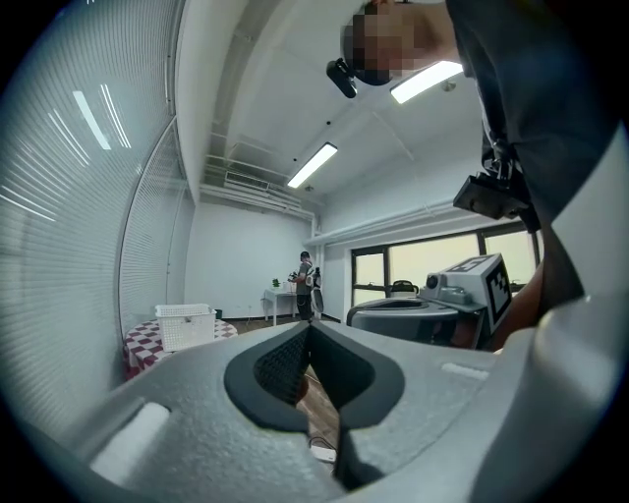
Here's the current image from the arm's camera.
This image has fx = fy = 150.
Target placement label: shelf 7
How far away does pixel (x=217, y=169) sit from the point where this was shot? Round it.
9 feet
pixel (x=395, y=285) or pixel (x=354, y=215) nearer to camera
pixel (x=395, y=285)
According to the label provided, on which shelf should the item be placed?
The item should be placed on shelf 7.
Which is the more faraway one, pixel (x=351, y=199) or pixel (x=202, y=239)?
pixel (x=351, y=199)
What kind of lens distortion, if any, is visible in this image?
Strong fisheye distortion
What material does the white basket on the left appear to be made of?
Plastic
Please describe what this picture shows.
A wide-angle view from a gripper shows a white-walled room with a person leaning in at the right, another person standing in the background, and a white basket on a checkered cloth at the left.
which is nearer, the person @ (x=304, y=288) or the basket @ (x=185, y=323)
the basket
